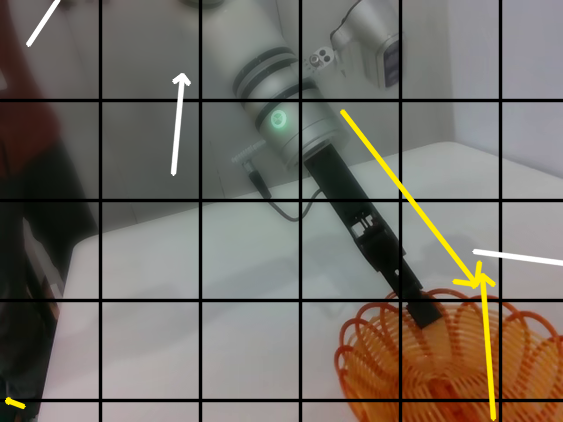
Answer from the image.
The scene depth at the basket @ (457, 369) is 1 ft.
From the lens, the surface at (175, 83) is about 7 ft away.
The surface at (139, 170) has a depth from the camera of 7 ft.
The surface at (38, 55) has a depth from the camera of 7 ft.
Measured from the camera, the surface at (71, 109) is 7 ft away.
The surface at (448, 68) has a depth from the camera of 3 ft.
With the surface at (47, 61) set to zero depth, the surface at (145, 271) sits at -5 ft.
